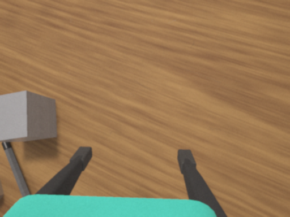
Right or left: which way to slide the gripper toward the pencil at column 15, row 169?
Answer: left
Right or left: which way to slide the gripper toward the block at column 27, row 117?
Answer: left
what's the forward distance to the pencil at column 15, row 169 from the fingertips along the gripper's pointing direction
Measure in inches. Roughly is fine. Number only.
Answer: 4
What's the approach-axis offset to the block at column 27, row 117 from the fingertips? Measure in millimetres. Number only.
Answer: 70
